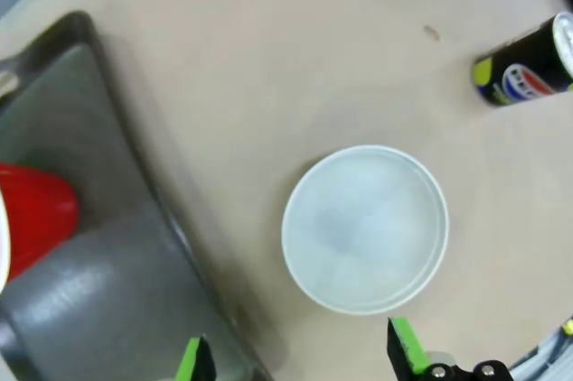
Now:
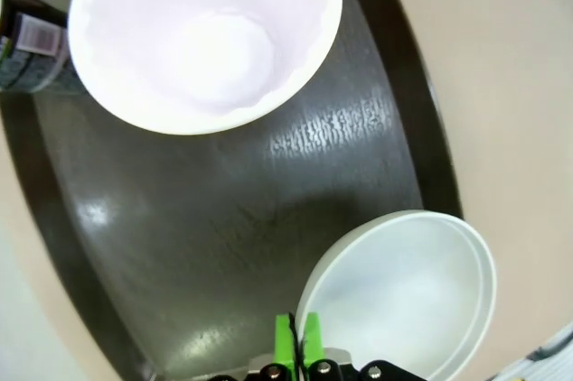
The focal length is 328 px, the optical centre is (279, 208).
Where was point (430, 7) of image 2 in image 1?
[181, 102]
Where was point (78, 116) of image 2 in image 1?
out of view
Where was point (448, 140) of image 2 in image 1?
[218, 234]
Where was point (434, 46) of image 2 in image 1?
[187, 143]
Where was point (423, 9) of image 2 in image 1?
[172, 108]
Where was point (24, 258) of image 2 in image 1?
out of view
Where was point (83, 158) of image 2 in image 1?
out of view
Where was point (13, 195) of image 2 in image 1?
out of view
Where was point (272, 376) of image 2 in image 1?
on the gripper
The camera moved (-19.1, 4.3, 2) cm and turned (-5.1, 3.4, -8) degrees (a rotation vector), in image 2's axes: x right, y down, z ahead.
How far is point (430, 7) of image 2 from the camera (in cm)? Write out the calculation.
Same point in image 1: (181, 102)
Lens distortion: too large to triangulate
Depth by eye ≈ 19.9 cm
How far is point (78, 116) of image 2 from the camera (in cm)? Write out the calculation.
Same point in image 1: out of view, so can't triangulate
Depth by eye ≈ 18.8 cm
